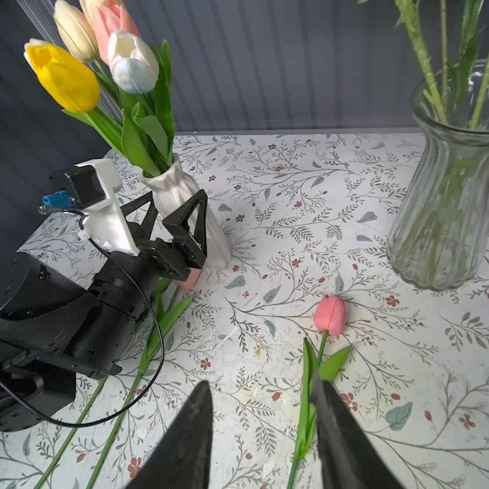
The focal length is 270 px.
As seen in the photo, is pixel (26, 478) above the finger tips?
No.
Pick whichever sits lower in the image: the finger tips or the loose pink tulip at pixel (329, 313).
In the image, the finger tips appear lower than the loose pink tulip at pixel (329, 313).
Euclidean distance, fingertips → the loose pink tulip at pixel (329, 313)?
It measures 24.0 cm.
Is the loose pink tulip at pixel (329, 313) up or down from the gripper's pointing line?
It's down in the gripper's frame.
